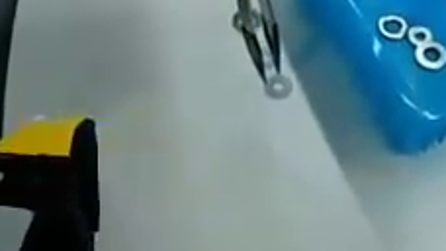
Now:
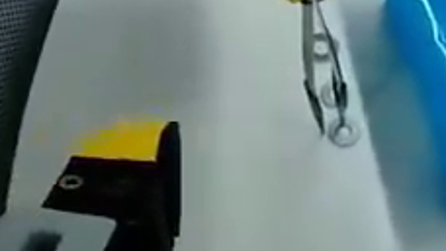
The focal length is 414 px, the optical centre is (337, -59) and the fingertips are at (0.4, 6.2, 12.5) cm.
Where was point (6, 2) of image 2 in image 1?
out of view
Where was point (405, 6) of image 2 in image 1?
out of view
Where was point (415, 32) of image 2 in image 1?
out of view
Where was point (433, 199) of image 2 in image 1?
[364, 130]
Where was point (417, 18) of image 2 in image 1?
out of view
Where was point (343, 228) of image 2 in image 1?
[291, 167]
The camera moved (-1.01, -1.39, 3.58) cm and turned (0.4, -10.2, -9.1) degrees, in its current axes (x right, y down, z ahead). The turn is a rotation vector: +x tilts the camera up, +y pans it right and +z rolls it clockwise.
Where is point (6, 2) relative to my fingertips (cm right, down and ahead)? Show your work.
Match in image 1: out of view, so can't triangulate
Depth by eye ≈ 20.7 cm
Right of the camera ≈ -21.9 cm
Down from the camera ≈ 4.1 cm
From the fingertips = (right, down, depth) − fingertips = (-21.9, 4.1, 20.7) − (0.4, 6.2, 12.5) = (-22.3, -2.1, 8.2) cm
Would the fingertips close on that exact spot? no
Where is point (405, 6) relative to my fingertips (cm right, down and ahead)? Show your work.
Match in image 1: out of view, so can't triangulate
Depth by eye ≈ 21.0 cm
Right of the camera = (x − centre x) × depth / focal length = (405 − 337) × 21.0 / 414 = 3.4 cm
Down from the camera = (y − centre y) × depth / focal length = (6 − (-59)) × 21.0 / 414 = 3.3 cm
From the fingertips = (right, down, depth) − fingertips = (3.4, 3.3, 21.0) − (0.4, 6.2, 12.5) = (3.0, -2.9, 8.5) cm
Would the fingertips close on that exact spot? no
